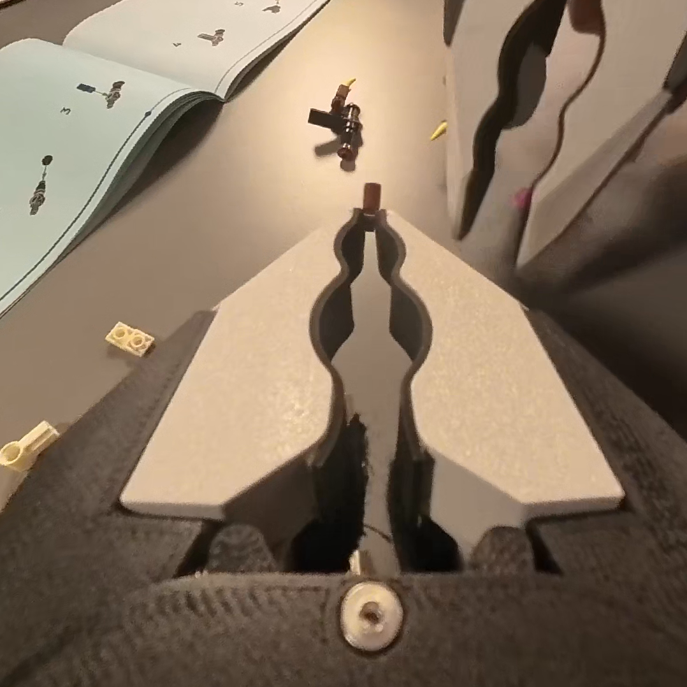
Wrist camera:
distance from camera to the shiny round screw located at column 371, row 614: 5.7 cm.
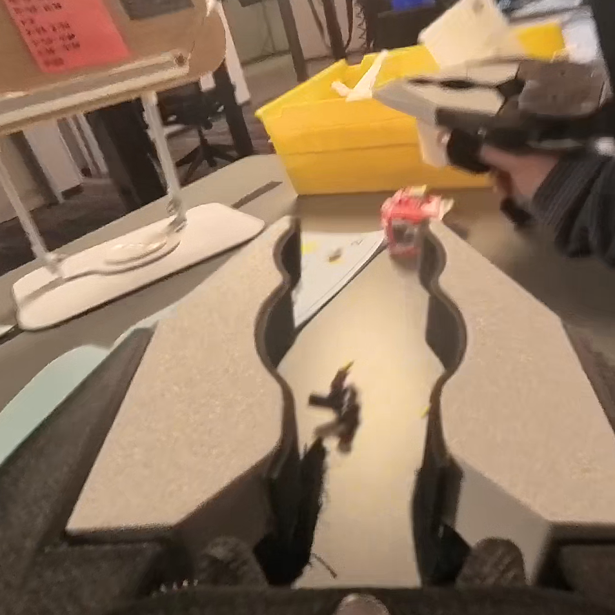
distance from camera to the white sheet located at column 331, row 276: 39.9 cm.
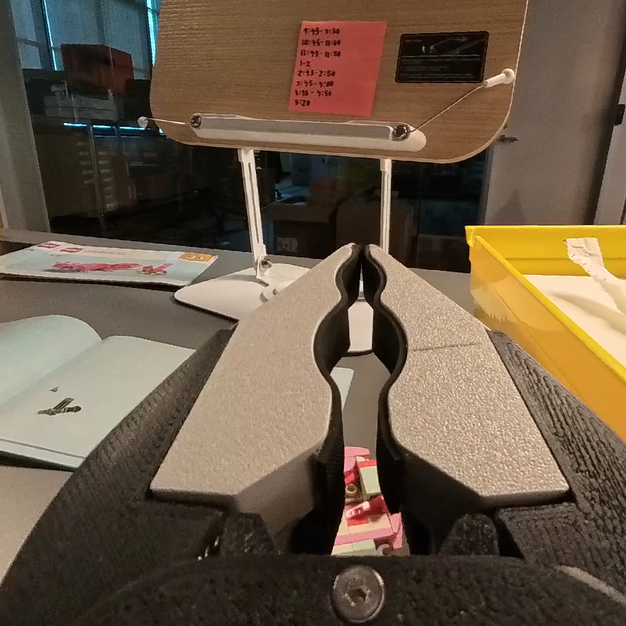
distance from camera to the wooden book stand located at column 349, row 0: 35.4 cm.
